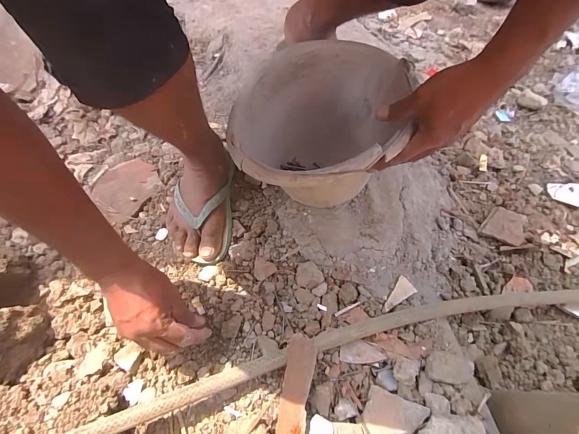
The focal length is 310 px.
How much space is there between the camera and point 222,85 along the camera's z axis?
31.58 inches

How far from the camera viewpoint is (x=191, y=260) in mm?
536

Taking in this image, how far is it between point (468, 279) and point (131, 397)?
21.85 inches

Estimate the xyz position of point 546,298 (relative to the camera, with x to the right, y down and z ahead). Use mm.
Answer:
(452, 146, 556)

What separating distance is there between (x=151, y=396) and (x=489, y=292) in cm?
57.3

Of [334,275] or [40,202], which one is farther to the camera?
[334,275]

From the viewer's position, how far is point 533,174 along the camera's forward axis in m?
0.694

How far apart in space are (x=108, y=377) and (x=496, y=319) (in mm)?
639

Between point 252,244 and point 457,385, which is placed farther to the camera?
point 252,244

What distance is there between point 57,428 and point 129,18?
0.455 m

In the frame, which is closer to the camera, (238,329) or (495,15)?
(238,329)

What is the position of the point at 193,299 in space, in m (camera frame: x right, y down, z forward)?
(-0.155, 0.134, 0.490)

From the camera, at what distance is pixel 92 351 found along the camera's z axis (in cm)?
43.7

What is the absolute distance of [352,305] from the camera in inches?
18.75

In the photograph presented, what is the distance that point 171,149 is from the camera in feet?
2.247

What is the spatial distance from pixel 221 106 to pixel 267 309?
0.495m

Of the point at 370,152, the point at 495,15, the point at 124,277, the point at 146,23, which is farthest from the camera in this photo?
the point at 495,15

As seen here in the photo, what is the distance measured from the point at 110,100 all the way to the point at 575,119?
0.980m

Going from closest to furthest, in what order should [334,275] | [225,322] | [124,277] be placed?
[124,277]
[225,322]
[334,275]

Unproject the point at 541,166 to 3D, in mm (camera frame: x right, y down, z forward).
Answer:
(546, -108, 707)

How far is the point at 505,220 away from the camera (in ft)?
1.933

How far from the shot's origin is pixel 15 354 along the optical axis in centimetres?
41.3

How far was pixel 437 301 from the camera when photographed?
49.6cm
